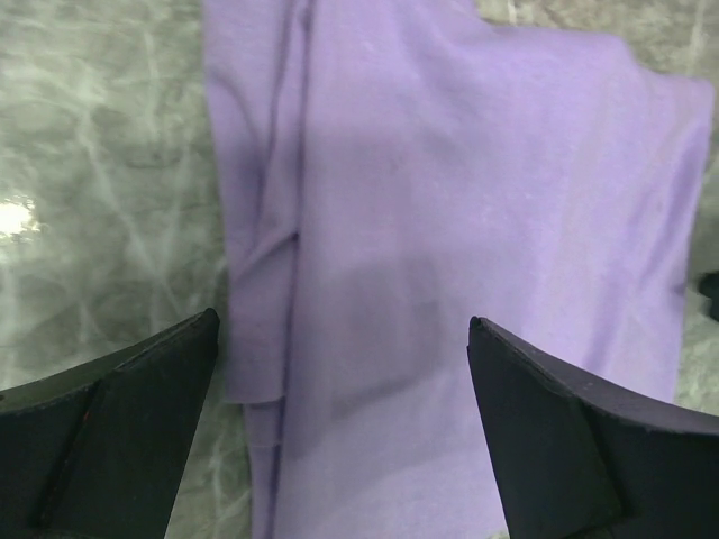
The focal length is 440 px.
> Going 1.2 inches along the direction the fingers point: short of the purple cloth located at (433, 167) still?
yes
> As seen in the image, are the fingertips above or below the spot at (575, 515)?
above
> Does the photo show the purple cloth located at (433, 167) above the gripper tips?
yes
